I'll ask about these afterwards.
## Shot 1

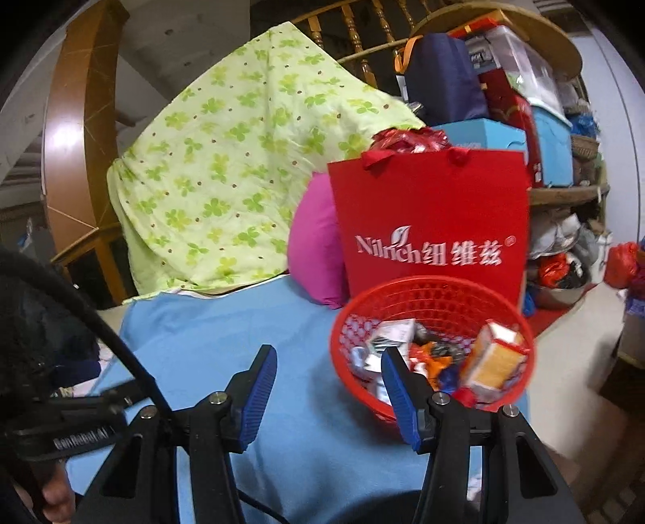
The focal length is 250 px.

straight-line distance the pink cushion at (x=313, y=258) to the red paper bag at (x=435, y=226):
34.5 cm.
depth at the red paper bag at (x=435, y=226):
32.6 cm.
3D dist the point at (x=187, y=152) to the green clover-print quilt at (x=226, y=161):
21.8 cm.
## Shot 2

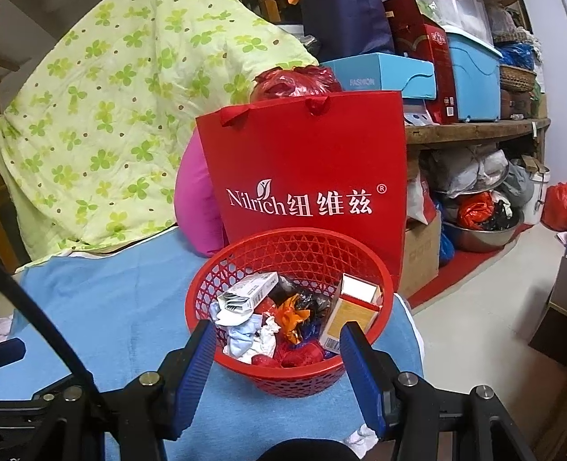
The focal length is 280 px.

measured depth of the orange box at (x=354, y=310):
27.2 cm.
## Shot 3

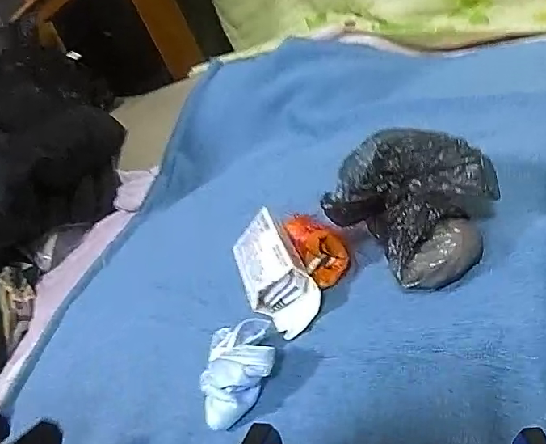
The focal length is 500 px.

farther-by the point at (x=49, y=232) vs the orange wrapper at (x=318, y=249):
39.8 cm.
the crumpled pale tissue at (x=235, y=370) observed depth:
28.4 cm.
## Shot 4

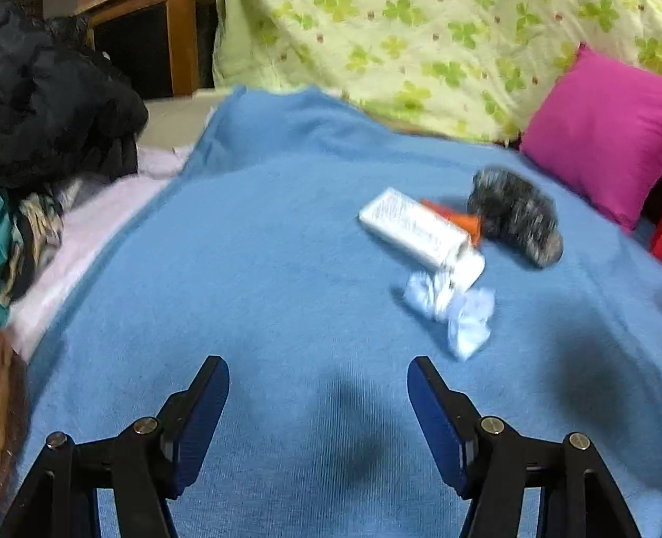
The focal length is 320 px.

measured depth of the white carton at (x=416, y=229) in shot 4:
28.2 cm.
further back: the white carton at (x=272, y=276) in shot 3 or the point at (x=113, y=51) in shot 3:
The point at (x=113, y=51) in shot 3.
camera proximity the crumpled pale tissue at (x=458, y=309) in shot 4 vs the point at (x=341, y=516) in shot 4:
The point at (x=341, y=516) in shot 4.
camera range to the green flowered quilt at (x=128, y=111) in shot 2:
97.4 cm.
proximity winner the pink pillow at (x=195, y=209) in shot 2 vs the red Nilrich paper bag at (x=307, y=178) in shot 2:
The red Nilrich paper bag.
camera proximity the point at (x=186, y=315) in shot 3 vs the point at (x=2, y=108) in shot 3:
The point at (x=186, y=315) in shot 3.
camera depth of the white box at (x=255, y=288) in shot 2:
32.0 cm.
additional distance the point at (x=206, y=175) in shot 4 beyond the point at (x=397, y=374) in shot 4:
24.5 cm.
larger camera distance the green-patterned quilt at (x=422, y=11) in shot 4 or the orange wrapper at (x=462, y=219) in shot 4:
The green-patterned quilt.
